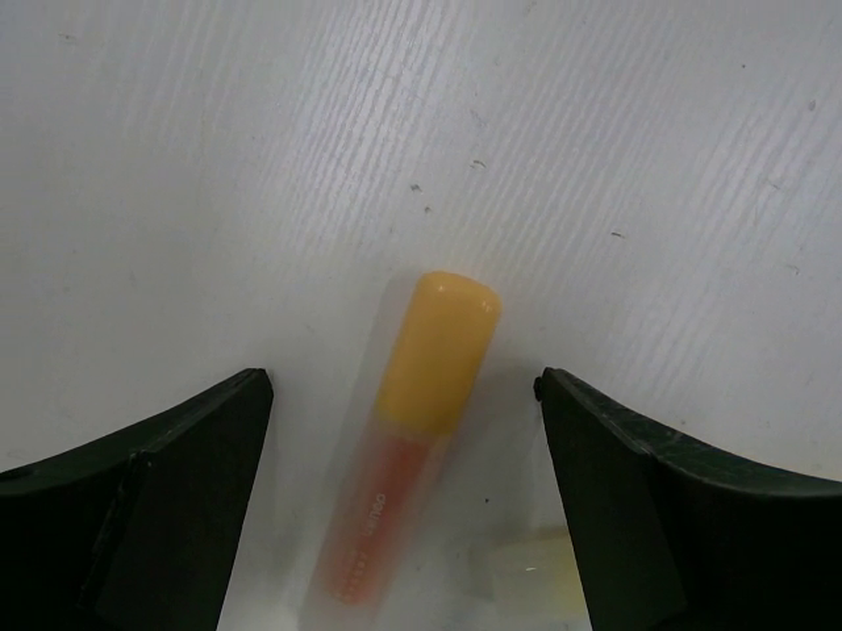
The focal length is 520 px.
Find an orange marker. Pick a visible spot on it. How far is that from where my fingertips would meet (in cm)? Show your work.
Where the fingertips would meet: pixel (404, 378), depth ≈ 14.9 cm
Orange marker: pixel (451, 316), depth ≈ 13.2 cm
Ahead = object depth − fingertip depth = 13.2 − 14.9 = -1.7 cm
Right of the fingertips ≈ 1.3 cm
Down from the fingertips ≈ -1.8 cm
Distance = √(ahead² + right² + down²) = √((-1.7)² + 1.3² + (-1.8)²) = 2.8 cm
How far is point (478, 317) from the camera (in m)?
0.134
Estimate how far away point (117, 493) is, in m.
0.078
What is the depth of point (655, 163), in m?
0.142
